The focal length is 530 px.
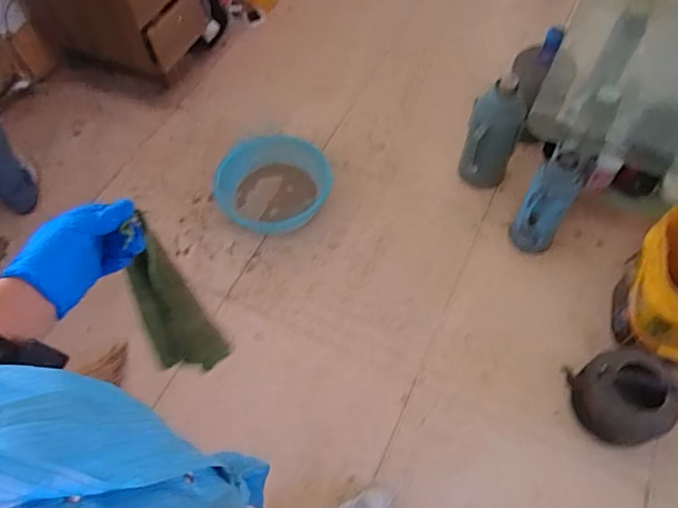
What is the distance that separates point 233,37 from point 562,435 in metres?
2.099

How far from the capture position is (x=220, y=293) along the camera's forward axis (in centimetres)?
163.0

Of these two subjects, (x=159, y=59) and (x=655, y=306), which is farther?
(x=159, y=59)

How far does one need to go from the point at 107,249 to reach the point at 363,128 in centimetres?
153.6

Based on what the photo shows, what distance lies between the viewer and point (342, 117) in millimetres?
2001

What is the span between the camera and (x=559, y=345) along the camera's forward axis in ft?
4.924

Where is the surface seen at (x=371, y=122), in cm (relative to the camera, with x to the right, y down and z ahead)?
(12.5, -50.1, 199.5)

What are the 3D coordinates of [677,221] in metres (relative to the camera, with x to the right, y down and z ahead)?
(0.911, -0.087, 1.415)

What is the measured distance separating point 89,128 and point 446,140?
54.02 inches

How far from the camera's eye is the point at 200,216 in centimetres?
177.0

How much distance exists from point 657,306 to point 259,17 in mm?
1894

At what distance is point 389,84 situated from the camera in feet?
6.958

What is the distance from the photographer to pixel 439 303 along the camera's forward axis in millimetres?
1602

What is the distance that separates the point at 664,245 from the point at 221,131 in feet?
4.962

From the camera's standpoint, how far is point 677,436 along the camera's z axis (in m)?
1.338

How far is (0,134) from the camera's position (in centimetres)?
169.5

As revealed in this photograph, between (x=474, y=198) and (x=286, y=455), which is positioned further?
(x=474, y=198)

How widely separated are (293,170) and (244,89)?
1.873 ft

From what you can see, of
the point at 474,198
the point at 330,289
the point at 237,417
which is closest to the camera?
the point at 237,417

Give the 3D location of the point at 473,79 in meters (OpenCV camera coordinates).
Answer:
(0.554, -0.721, 2.172)

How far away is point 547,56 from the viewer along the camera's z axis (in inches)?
65.77

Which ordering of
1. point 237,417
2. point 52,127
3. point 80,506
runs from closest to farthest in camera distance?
1. point 80,506
2. point 237,417
3. point 52,127
